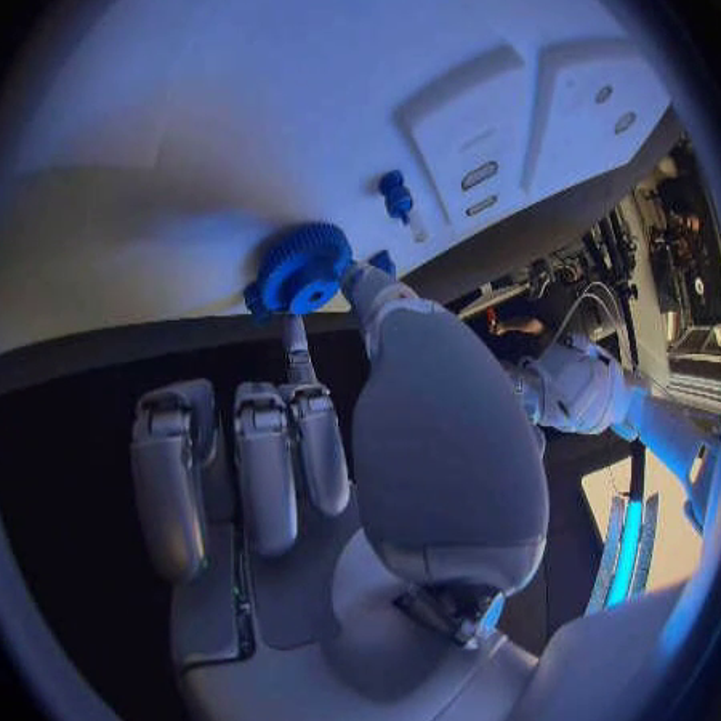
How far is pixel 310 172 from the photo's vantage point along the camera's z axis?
7.5 centimetres

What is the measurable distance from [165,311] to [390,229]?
0.163 m

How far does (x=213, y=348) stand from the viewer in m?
0.229

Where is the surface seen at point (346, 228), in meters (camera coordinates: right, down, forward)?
(-0.008, -0.064, 0.121)

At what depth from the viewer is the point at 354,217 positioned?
11.5cm

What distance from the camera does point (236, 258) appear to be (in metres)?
0.104

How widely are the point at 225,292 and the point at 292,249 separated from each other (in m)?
0.062

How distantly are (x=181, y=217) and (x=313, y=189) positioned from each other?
0.057 meters

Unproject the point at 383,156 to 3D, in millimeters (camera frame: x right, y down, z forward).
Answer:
(11, -72, 79)

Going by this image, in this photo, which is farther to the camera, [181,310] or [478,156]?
[181,310]

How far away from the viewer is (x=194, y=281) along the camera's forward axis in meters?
0.101

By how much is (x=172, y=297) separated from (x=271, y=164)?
96mm

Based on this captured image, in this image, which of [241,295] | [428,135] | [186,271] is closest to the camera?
[428,135]

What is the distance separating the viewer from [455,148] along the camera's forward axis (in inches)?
2.90

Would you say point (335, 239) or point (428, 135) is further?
point (335, 239)

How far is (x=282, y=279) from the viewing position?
0.111 m

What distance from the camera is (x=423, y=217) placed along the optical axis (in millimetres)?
137
